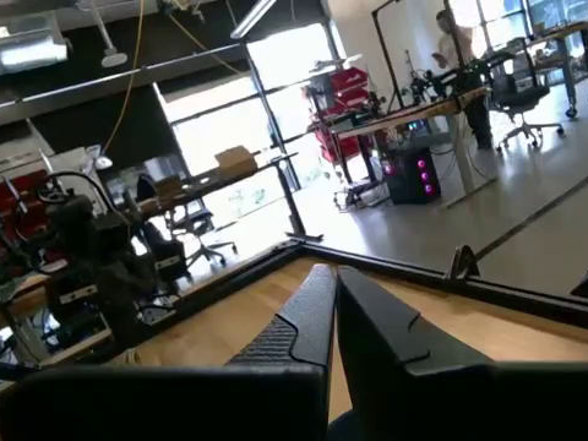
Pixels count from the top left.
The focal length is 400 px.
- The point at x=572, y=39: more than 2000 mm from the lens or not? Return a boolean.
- True
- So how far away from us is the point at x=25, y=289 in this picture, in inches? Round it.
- Roughly 83 in
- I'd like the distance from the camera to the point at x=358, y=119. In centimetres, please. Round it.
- Roughly 432 cm
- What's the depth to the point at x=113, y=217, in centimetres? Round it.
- Roughly 56 cm
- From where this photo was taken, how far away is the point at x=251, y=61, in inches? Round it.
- Roughly 180 in
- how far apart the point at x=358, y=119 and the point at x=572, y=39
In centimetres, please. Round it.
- Roughly 260 cm
